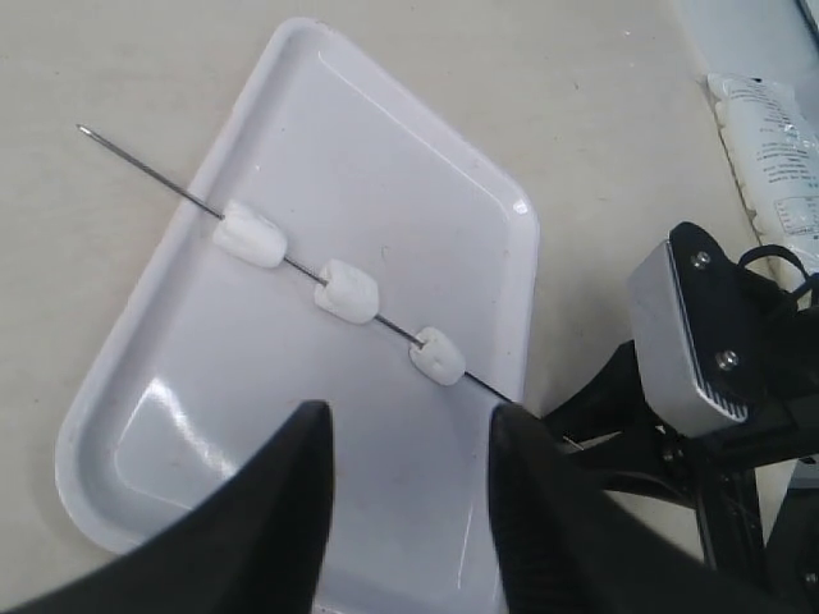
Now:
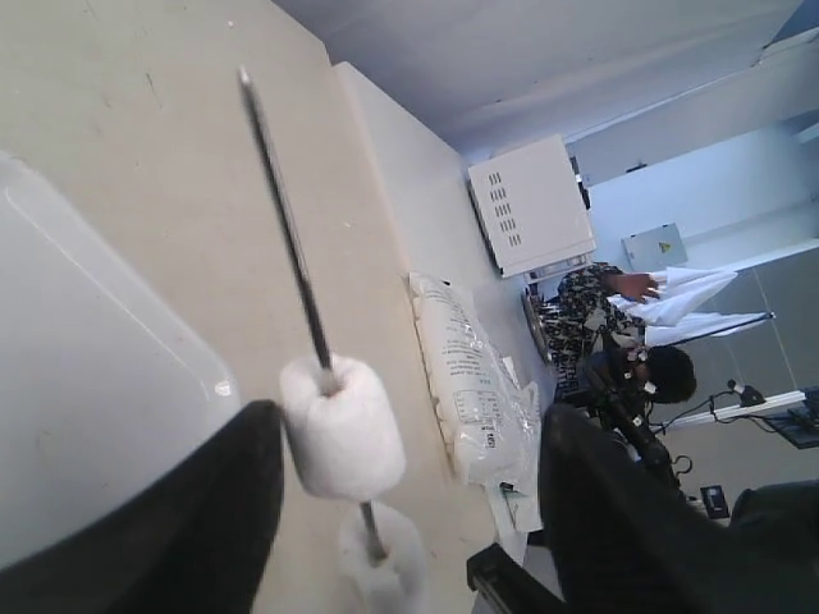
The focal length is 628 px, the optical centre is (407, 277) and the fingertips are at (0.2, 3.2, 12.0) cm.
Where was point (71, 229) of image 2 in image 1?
[373, 79]
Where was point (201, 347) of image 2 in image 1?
[495, 172]
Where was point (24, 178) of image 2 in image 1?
[329, 39]
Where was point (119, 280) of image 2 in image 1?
[419, 119]
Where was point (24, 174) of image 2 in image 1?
[328, 35]
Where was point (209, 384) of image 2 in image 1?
[507, 204]
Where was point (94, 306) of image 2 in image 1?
[402, 144]
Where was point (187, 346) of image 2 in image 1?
[483, 171]
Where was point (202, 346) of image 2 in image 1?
[496, 169]
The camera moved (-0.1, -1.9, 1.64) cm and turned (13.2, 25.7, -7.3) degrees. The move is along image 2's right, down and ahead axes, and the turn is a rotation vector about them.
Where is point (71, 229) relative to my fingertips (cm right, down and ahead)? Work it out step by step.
Match in image 1: (373, 79)
Lens distortion: small
With the camera's turn undone = (373, 79) rotated by (-13.2, -25.7, 7.3) degrees = (91, 195)
Shift in y = 195 - 229 = -34 px
Pixels from centre = 195 - 277 = -82 px
Depth = (focal length * move down - pixels from centre * move ahead) / shift = (628 * (-1.9) - (-82) * 1.64) / (-34) = (-1193.2 - (-134.48)) / (-34) = -1058.72 / (-34) = 31.1 cm
Right of the camera ~ -16.4 cm
Down from the camera ~ -2.4 cm
From the fingertips = (right, down, depth) - fingertips = (-16.4, -2.4, 31.1) - (0.2, 3.2, 12.0) = (-16.6, -5.6, 19.1) cm
If I closed now, would that point be between the fingertips? no
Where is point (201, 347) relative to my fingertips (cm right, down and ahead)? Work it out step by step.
Match in image 1: (495, 172)
Lens distortion: small
With the camera's turn undone = (495, 172) rotated by (-13.2, -25.7, 7.3) degrees = (210, 312)
Shift in y = 312 - 347 = -35 px
Pixels from centre = 312 - 277 = 35 px
Depth = (focal length * move down - pixels from centre * move ahead) / shift = (628 * (-1.9) - 35 * 1.64) / (-35) = (-1193.2 - 57.4) / (-35) = -1250.6 / (-35) = 35.7 cm
Right of the camera = (x - centre x) * depth / focal length = (201 - 407) * 35.7 / 628 = -11.7 cm
Down from the camera = (y - centre y) * depth / focal length = (347 - 277) * 35.7 / 628 = 4.0 cm
From the fingertips = (right, down, depth) - fingertips = (-11.7, 4.0, 35.7) - (0.2, 3.2, 12.0) = (-11.9, 0.8, 23.7) cm
If I closed now, would that point be between the fingertips? no
